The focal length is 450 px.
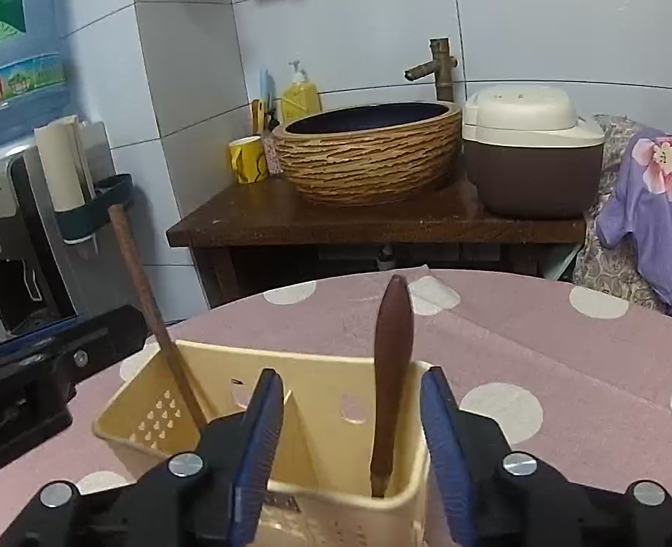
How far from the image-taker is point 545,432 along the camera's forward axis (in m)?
0.306

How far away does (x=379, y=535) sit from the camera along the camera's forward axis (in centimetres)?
13.7

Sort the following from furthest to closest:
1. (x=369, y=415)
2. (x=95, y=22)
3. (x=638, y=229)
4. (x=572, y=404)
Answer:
(x=95, y=22)
(x=638, y=229)
(x=572, y=404)
(x=369, y=415)

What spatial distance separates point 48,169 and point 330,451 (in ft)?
2.511

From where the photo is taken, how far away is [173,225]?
894mm

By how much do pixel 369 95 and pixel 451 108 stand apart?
305mm

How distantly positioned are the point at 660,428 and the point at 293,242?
0.644 metres

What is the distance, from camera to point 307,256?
44.55 inches

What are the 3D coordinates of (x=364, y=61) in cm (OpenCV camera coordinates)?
(6.9, -53.5, 103.8)

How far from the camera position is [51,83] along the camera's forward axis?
735mm

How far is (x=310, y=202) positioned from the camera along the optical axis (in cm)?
86.8

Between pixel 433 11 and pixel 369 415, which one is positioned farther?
pixel 433 11

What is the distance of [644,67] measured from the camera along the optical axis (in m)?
0.822

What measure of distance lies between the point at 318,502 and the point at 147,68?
904mm

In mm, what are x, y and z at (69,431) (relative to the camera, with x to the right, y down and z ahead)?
(-275, 163, 379)

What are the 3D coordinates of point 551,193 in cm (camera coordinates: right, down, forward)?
(32.3, -12.0, 61.0)

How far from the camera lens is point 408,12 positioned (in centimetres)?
94.7

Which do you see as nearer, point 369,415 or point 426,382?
point 426,382

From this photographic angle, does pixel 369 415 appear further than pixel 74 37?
No

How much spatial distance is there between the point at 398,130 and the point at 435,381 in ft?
2.135

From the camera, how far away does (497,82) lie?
973 millimetres

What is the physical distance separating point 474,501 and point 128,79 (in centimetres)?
97.4

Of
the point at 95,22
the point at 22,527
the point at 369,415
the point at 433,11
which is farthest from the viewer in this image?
the point at 433,11
